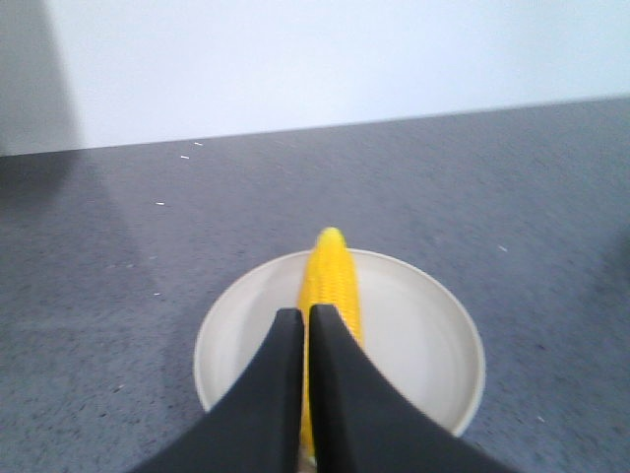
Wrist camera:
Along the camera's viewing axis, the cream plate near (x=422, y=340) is 35.1 cm out.
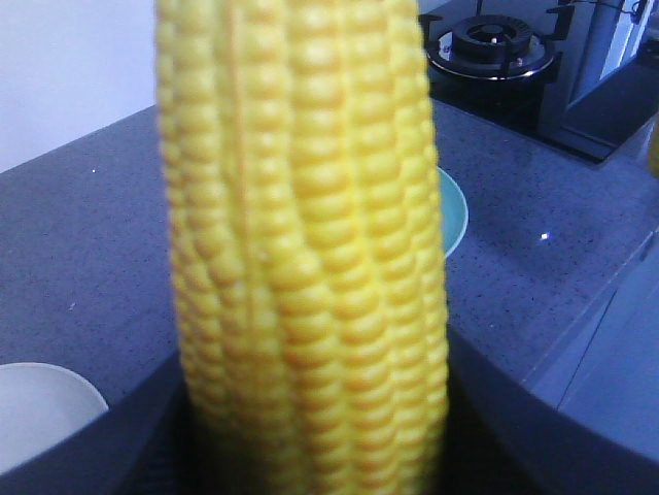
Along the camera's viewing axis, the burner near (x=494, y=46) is 74.7 cm out.
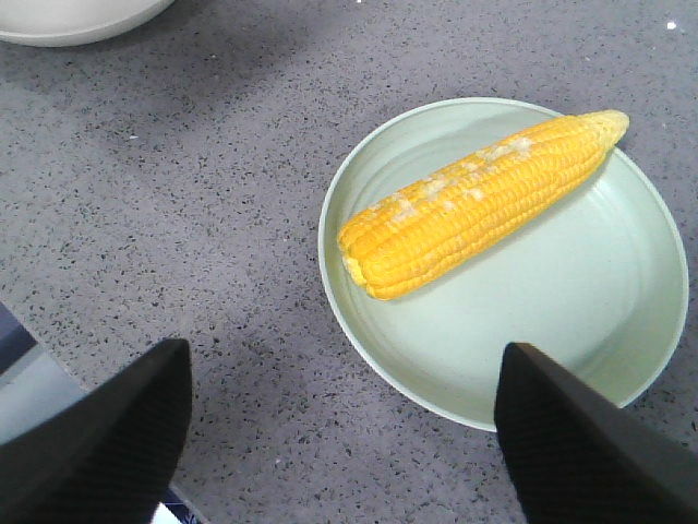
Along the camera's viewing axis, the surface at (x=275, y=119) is 34.5 cm out.
